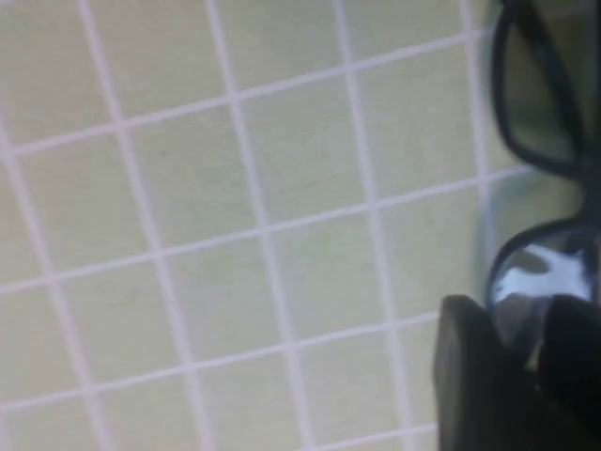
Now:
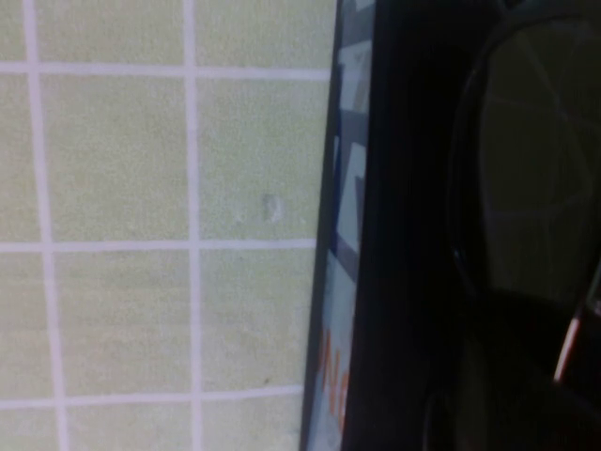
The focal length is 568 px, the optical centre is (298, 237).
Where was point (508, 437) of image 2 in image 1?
on the gripper
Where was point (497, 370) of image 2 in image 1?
on the gripper
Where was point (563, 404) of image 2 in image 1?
on the gripper
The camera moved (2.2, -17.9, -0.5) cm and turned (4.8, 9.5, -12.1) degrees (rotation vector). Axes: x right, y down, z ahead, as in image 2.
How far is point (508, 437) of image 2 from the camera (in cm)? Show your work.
Same point in image 1: it moves with the camera, so can't triangulate
Depth by eye ≈ 6.8 cm
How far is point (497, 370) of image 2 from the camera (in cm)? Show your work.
Same point in image 1: it moves with the camera, so can't triangulate
Depth by eye ≈ 8.6 cm
